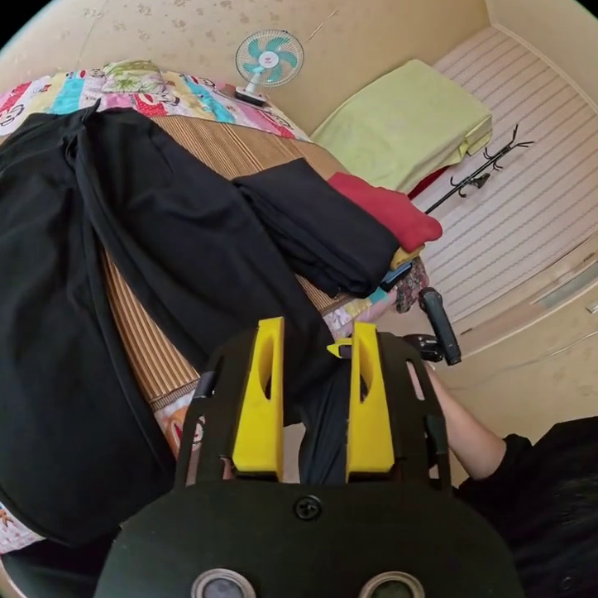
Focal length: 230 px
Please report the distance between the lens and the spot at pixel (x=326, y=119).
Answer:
78.0 in
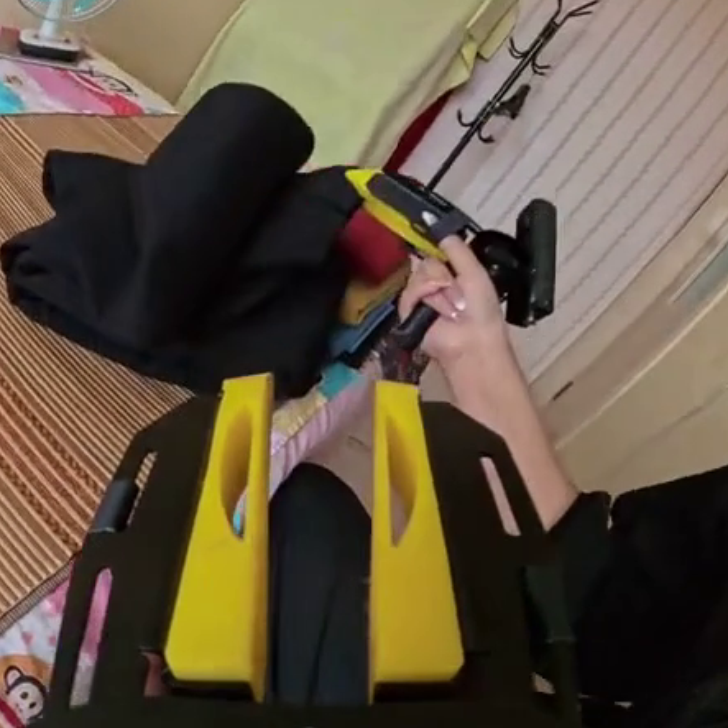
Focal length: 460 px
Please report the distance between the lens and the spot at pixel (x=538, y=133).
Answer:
85.6 in
